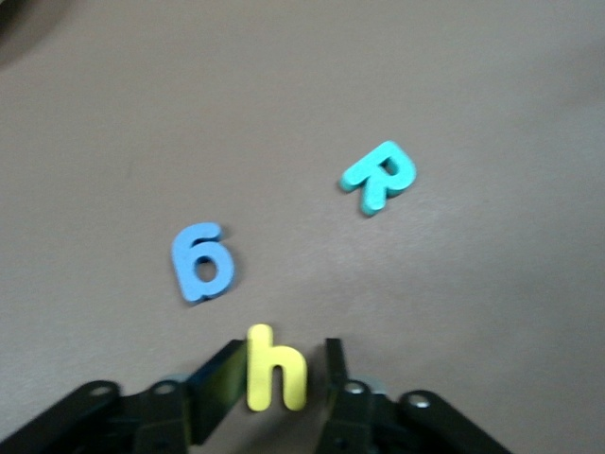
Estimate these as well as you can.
<question>What's the as-the-crow-flies distance from point column 52, row 98 to point column 263, row 171?
1. 23 cm
2. 11 cm</question>
<answer>2.</answer>
<question>From this vantage point, how far off is point column 432, row 22?
1. 31 cm
2. 22 cm</question>
<answer>2.</answer>
<question>Find the distance between point column 407, row 148 and point column 59, row 332.
1. 18 cm
2. 32 cm</question>
<answer>1.</answer>
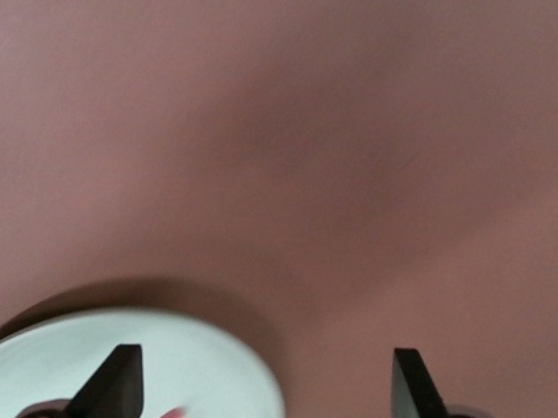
<question>What's the as-the-crow-flies distance from point column 152, row 356 to point column 236, row 32?
1. 19 cm
2. 9 cm
3. 5 cm
4. 38 cm</question>
<answer>1.</answer>
<question>From this vantage point, how far off is point column 80, row 195?
1. 13 cm
2. 7 cm
3. 4 cm
4. 26 cm</question>
<answer>4.</answer>
<question>Find the distance between point column 404, row 243 and point column 325, row 305.
1. 15 cm
2. 4 cm
3. 6 cm
4. 10 cm</question>
<answer>3.</answer>
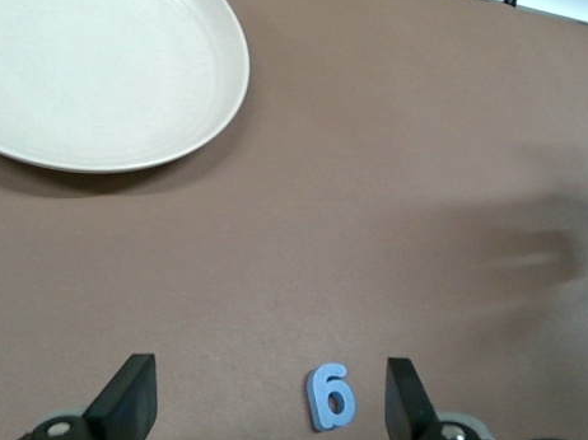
<question>What's the as-the-crow-flies distance from point column 318, row 9 to point column 404, row 165?
1. 26 cm
2. 16 cm</question>
<answer>2.</answer>
<question>From this vantage point, how far off is point column 166, row 324?
1. 44 cm
2. 15 cm
3. 26 cm</question>
<answer>3.</answer>
<question>Find the distance between point column 335, row 101 and point column 73, row 9.
1. 11 cm
2. 19 cm
3. 6 cm</question>
<answer>2.</answer>
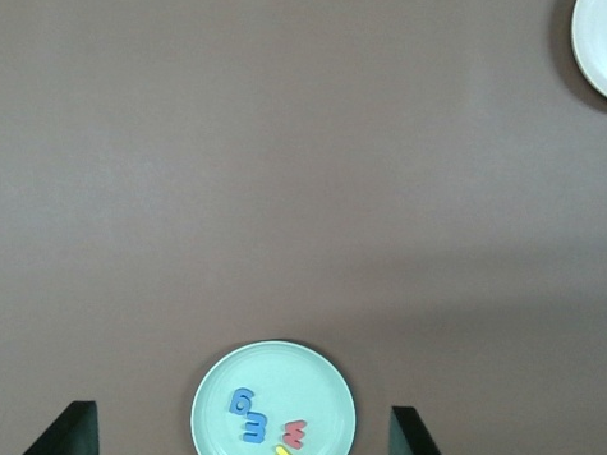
<question>What's the as-the-crow-flies distance from point column 201, row 143 to point column 424, row 21?
1. 68 cm
2. 31 cm</question>
<answer>2.</answer>
<question>From this vantage point, how far off is point column 594, row 400?
1. 41 cm
2. 65 cm</question>
<answer>2.</answer>
<question>Find the distance between point column 24, row 240 and point column 138, row 155.
1. 2 cm
2. 8 cm
3. 18 cm
4. 4 cm</question>
<answer>3.</answer>
